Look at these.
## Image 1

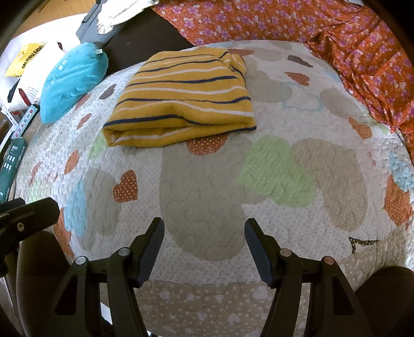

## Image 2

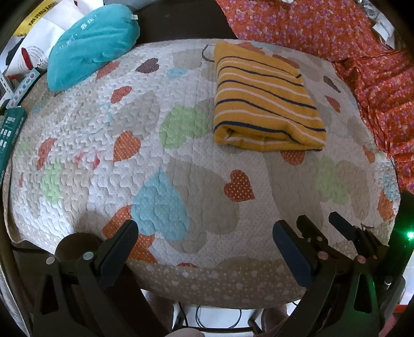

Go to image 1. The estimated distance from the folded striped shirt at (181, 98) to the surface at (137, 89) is 0.075 m.
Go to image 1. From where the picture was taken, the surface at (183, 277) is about 0.131 m away.
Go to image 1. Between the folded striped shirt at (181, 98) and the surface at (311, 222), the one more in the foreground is the surface at (311, 222).
